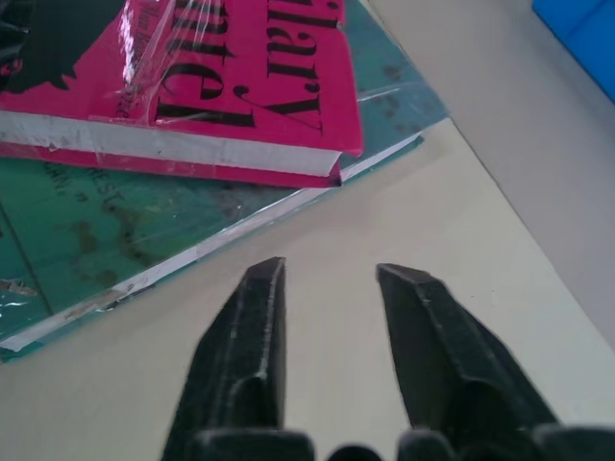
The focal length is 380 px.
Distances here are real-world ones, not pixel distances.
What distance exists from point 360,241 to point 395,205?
0.115 ft

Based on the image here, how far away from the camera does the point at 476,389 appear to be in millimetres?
60

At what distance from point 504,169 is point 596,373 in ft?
0.452

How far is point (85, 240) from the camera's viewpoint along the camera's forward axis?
5.85 inches

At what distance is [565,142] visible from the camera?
0.290 meters

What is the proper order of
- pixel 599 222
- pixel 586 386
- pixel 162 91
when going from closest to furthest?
pixel 162 91, pixel 586 386, pixel 599 222

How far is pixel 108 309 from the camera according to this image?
16.5 cm

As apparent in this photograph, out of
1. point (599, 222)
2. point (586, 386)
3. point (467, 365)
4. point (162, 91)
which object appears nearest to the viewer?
point (467, 365)

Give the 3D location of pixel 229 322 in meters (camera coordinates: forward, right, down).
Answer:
(0.068, -0.013, 0.016)

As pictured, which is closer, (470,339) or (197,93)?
(470,339)

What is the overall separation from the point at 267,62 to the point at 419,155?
12.4 cm

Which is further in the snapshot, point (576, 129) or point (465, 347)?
point (576, 129)

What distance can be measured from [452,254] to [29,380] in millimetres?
219

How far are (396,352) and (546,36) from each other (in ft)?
1.226

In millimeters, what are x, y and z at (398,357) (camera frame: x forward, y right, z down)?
(85, 21, 29)

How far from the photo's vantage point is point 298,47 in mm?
174

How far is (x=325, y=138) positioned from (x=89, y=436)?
6.07 inches

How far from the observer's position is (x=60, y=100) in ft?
0.434

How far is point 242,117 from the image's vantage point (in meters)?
0.150

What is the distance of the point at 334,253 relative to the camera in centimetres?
20.6

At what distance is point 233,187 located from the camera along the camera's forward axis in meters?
0.172

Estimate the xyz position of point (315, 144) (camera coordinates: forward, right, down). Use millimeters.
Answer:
(154, 5, -35)

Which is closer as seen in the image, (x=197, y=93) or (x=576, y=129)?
(x=197, y=93)
